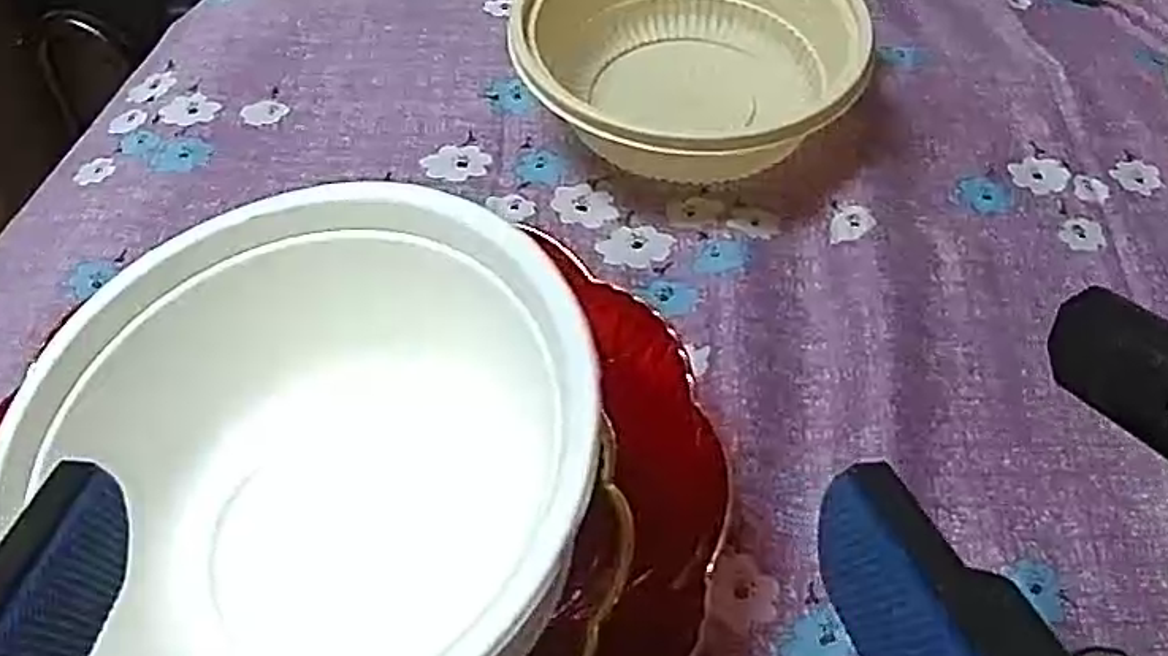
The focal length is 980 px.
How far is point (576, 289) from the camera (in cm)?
28.4
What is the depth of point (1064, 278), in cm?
31.8
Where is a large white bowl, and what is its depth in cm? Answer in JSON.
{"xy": [305, 484], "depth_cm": 25.6}
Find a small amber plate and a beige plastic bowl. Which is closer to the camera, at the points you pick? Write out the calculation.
Small amber plate: at (606, 563), depth ≈ 23.0 cm
Beige plastic bowl: at (693, 48), depth ≈ 43.5 cm
Compare the depths: 23.0 < 43.5
Closer to the camera: small amber plate
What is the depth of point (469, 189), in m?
0.387
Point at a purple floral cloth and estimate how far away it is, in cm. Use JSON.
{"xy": [954, 278], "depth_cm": 32.4}
